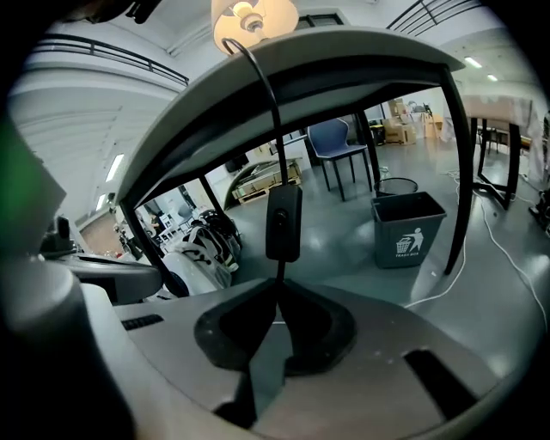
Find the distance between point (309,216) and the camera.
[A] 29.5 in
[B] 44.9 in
B
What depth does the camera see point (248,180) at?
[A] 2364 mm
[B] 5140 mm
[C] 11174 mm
A
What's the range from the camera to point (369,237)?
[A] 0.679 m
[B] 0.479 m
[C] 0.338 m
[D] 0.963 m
A
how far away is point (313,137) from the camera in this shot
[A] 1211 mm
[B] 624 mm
A
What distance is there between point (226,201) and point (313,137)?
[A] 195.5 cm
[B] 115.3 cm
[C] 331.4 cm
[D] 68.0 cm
A
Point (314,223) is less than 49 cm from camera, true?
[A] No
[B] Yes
A
